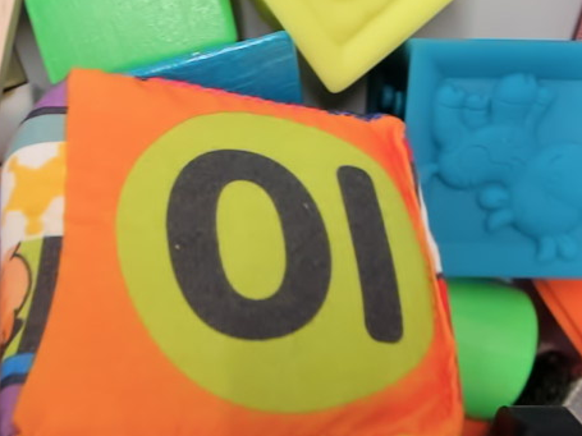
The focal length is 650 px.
In this photo, does the spot at (115, 132) lie less than 200 millimeters from the point the shot was taken from?
yes
Is the distance from the camera to the spot at (559, 289) greater than the distance to the spot at (36, 285)?
yes
What's the camera depth reading for the spot at (117, 354)? Answer in a sentence.
The camera is 97 millimeters from the spot at (117, 354).
How far into the scene is the spot at (467, 134), counting from the camera? Answer in a sentence.
I'd say 153 millimeters.
